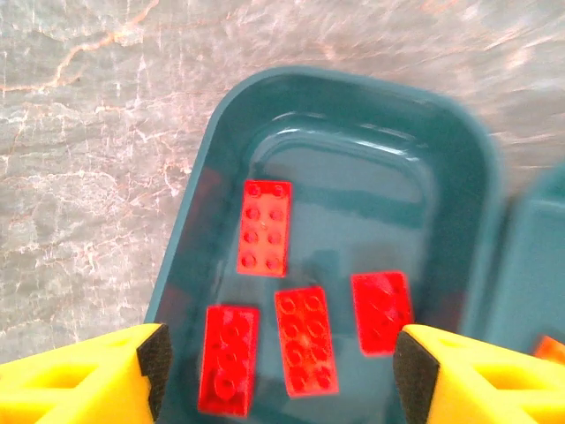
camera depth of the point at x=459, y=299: 184 mm
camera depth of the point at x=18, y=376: 63 mm
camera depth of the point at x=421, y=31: 262 mm
